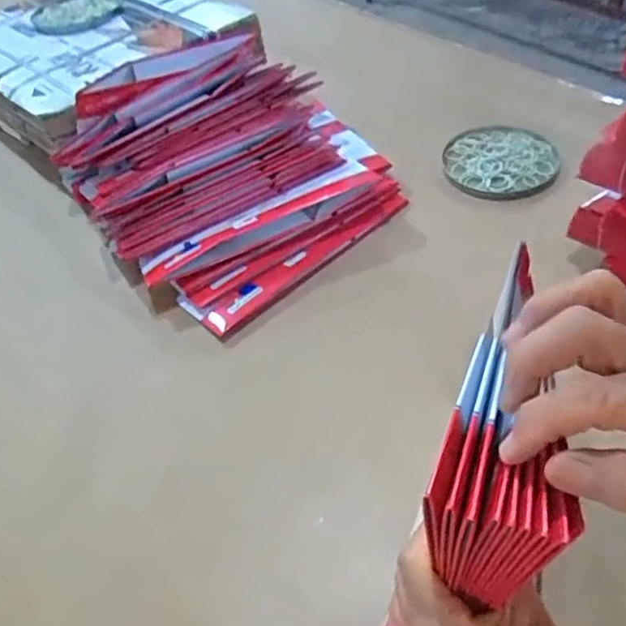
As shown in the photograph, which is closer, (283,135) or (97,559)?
(97,559)

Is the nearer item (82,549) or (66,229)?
(82,549)

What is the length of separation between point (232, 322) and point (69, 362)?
0.741 feet

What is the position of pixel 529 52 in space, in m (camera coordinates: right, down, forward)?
(0.831, -0.999, 2.416)

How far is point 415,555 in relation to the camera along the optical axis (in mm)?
317

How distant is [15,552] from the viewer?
0.630 metres

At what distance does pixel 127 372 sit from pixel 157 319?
0.079 metres

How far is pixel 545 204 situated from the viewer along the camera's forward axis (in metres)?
0.881

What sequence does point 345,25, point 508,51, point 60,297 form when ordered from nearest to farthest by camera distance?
point 60,297
point 345,25
point 508,51

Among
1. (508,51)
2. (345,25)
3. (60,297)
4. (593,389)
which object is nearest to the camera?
(593,389)

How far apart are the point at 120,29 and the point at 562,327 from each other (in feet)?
3.484

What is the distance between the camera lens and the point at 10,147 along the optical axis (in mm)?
1115

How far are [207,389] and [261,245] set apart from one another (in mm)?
205

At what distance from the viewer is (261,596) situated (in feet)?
2.068

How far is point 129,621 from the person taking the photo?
604 millimetres

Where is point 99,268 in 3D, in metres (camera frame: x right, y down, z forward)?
(-0.303, -0.063, 0.887)

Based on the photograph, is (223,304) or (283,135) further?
(283,135)

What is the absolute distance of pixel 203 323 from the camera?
0.788 m

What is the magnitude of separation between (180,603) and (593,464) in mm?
506

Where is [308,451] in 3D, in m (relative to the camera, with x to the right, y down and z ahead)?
(-0.005, 0.149, 0.681)

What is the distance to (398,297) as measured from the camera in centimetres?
78.1

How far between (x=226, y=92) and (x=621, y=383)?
85.2 centimetres

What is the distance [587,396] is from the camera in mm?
235
